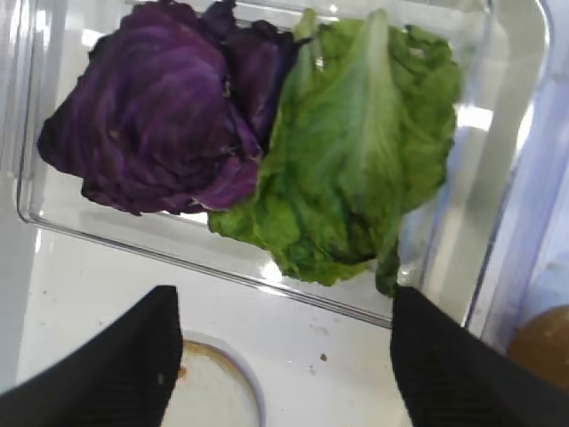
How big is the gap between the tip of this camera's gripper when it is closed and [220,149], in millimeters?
101

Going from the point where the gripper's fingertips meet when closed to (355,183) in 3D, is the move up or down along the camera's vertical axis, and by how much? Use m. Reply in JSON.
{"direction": "up", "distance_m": 0.040}

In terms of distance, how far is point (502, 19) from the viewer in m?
0.201

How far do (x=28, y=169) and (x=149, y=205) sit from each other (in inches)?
4.06

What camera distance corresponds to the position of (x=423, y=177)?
186 millimetres

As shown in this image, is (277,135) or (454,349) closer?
(454,349)

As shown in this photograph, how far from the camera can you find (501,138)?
8.18 inches

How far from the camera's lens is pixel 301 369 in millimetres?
243

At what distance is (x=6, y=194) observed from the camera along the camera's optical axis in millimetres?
256

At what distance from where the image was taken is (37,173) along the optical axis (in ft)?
0.857

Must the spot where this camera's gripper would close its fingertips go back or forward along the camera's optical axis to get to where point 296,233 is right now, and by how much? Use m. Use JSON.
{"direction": "forward", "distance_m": 0.081}

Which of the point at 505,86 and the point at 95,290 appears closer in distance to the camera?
the point at 505,86

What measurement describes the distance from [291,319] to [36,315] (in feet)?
0.533

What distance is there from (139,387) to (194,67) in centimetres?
14.3

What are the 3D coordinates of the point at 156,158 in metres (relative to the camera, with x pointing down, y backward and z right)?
(-0.019, -0.202, -0.060)

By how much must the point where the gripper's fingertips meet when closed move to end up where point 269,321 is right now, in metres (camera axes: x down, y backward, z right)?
(0.035, -0.124, -0.009)

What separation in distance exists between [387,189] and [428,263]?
2.13 inches

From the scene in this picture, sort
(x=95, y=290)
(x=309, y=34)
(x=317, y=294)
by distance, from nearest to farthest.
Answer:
(x=309, y=34)
(x=317, y=294)
(x=95, y=290)

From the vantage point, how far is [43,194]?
263 mm

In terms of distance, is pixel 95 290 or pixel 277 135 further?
pixel 95 290

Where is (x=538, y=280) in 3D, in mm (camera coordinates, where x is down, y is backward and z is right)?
(40, -216, 124)

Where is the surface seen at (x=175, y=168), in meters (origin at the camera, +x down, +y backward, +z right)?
(-0.015, -0.202, -0.052)

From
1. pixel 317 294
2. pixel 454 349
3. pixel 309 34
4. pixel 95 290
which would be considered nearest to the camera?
pixel 454 349

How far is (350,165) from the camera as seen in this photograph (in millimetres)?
198

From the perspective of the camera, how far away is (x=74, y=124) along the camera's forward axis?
0.209m

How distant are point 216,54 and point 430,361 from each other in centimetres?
15.3
